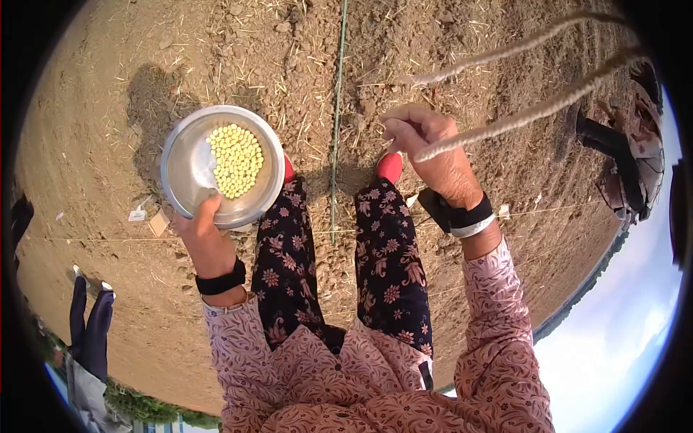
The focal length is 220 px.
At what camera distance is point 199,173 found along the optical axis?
23.5 centimetres

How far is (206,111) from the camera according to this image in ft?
0.54

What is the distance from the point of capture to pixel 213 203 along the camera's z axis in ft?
0.76

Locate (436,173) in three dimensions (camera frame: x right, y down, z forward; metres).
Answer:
(0.093, -0.046, 0.222)

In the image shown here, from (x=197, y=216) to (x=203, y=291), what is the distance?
0.304ft

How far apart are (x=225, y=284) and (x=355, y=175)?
26.89 inches

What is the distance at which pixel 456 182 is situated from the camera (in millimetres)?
216

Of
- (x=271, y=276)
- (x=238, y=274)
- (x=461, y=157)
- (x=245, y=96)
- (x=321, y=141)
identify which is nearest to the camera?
(x=461, y=157)

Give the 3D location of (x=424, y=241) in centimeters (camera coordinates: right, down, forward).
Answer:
(43.8, 15.0, 125.2)

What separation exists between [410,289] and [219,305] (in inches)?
14.43

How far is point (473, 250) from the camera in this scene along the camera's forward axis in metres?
0.24

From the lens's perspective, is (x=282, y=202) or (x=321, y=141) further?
(x=321, y=141)

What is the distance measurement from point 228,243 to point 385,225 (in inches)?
17.97

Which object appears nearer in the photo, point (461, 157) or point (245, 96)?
point (461, 157)

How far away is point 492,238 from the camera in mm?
225

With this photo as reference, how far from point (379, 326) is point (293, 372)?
20.9cm

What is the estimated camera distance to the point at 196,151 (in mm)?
216

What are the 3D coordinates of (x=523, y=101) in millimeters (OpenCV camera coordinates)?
(912, -600, 773)

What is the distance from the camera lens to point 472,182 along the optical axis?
21.8 centimetres

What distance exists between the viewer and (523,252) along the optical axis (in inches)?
71.96

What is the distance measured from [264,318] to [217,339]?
183 mm

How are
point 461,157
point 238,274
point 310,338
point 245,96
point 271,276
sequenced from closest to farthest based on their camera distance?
point 461,157, point 238,274, point 310,338, point 271,276, point 245,96
